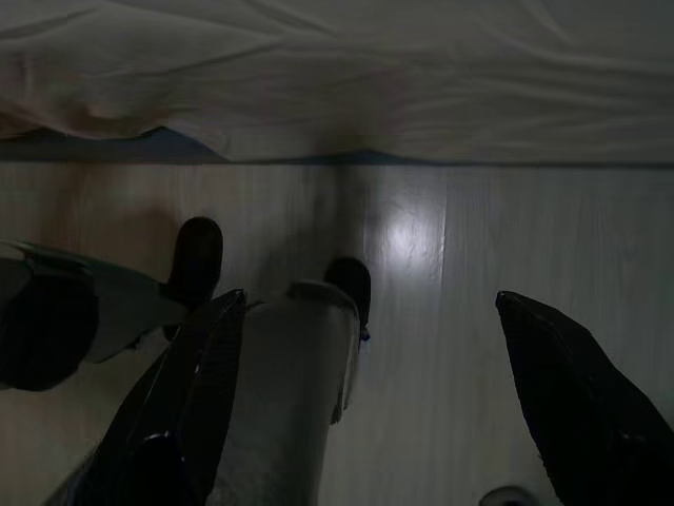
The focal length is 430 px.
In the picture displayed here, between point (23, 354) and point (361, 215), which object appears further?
point (361, 215)

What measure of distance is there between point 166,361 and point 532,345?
0.076 meters

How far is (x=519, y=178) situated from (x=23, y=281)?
57.0cm

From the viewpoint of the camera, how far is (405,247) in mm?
607

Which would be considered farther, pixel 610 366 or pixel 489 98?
pixel 489 98

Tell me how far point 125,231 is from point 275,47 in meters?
0.513

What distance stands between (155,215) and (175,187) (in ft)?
0.172

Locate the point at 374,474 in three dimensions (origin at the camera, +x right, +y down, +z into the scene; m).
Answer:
(0.055, 0.336, 0.631)

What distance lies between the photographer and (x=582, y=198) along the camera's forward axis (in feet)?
1.904

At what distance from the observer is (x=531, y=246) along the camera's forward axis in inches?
22.80

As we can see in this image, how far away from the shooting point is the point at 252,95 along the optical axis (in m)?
0.304

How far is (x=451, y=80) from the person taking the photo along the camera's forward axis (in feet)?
0.847

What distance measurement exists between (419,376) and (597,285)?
275mm

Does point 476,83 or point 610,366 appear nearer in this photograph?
point 610,366

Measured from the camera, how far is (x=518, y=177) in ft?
1.947

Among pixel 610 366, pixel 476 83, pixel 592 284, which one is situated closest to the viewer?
pixel 610 366

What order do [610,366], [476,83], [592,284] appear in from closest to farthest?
[610,366] → [476,83] → [592,284]

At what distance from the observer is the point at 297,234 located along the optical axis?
617mm

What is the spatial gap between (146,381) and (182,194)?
59.9 cm

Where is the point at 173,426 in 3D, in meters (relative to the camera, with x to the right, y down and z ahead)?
(-0.026, 0.029, 0.068)

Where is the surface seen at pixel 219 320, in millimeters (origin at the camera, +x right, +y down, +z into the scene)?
(-25, 16, 92)

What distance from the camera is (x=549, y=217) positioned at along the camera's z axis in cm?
58.1

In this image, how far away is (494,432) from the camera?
0.609m
